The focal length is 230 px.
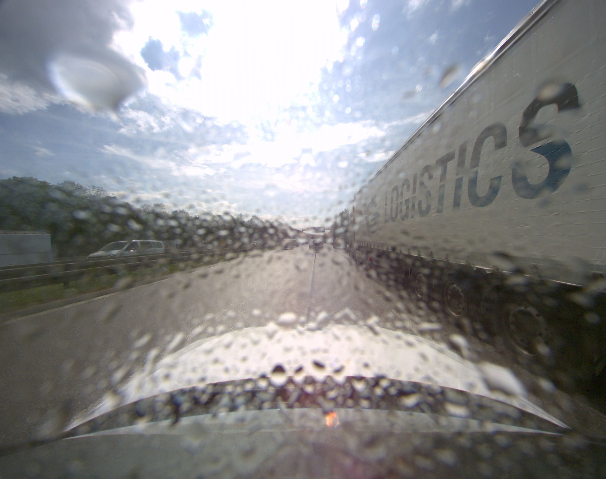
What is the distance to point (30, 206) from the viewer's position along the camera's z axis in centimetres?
3161

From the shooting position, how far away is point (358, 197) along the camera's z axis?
11.8 meters

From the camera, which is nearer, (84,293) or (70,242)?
(84,293)

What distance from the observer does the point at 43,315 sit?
4.86 metres

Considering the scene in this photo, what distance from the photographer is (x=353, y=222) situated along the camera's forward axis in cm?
1343

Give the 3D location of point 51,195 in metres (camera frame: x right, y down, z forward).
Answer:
(-38.93, -6.42, 34.53)

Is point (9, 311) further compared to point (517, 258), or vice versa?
point (9, 311)

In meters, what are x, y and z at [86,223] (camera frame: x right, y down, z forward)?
(-35.10, -2.33, 36.11)

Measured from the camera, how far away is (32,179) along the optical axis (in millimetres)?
32755

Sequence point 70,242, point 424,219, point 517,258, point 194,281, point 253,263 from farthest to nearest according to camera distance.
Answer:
point 70,242, point 253,263, point 194,281, point 424,219, point 517,258

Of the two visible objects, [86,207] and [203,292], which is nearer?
[203,292]

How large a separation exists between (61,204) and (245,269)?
44.7m

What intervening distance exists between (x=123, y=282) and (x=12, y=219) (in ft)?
132

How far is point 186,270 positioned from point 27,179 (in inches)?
1522

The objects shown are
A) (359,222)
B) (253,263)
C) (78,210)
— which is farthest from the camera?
(78,210)

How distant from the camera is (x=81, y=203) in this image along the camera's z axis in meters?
35.7

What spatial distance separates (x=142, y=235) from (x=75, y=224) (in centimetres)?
1702

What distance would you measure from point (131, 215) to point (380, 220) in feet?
309

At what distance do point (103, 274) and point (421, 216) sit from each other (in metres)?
9.98

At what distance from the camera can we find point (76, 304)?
18.4 feet

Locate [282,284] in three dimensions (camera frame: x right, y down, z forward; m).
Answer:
(-0.88, 1.59, 7.99)

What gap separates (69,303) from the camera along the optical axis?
248 inches

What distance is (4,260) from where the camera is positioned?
576 inches
